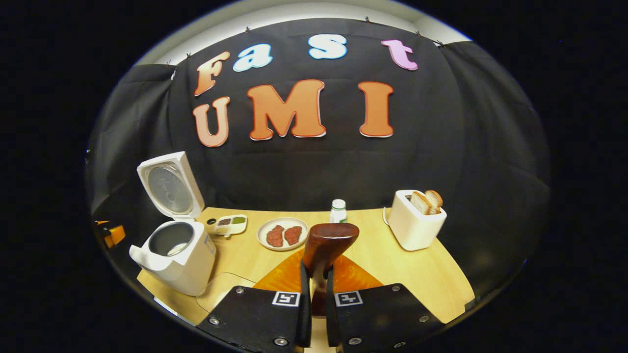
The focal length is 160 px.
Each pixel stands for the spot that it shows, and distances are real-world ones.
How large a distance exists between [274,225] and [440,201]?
0.637 meters

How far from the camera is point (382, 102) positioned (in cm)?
60.3

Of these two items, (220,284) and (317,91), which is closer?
(220,284)

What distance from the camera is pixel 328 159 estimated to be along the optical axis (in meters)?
0.730

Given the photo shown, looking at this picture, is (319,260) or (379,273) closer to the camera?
(319,260)

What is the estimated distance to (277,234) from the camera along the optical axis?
1.888 ft

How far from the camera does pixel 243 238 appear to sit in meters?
0.564

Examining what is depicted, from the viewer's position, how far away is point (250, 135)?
71.3cm

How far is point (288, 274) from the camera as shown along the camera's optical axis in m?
0.093

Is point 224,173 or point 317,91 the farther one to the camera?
point 224,173

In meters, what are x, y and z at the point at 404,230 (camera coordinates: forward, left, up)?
(0.438, -0.294, -0.188)

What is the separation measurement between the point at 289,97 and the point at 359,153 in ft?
1.463

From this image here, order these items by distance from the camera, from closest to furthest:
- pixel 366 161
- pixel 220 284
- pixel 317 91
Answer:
pixel 220 284, pixel 317 91, pixel 366 161

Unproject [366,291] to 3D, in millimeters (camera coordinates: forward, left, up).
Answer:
(64, -29, -72)

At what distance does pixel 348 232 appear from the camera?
8.8 centimetres

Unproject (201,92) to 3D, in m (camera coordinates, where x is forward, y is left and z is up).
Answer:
(0.623, 0.691, 0.601)

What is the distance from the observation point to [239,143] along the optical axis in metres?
0.734

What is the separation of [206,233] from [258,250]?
0.669ft

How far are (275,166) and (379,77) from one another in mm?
727

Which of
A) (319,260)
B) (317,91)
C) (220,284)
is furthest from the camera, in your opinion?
(317,91)

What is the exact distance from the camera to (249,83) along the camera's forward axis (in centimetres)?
60.3

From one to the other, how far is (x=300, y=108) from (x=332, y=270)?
0.708 m

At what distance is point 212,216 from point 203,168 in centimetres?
34.7
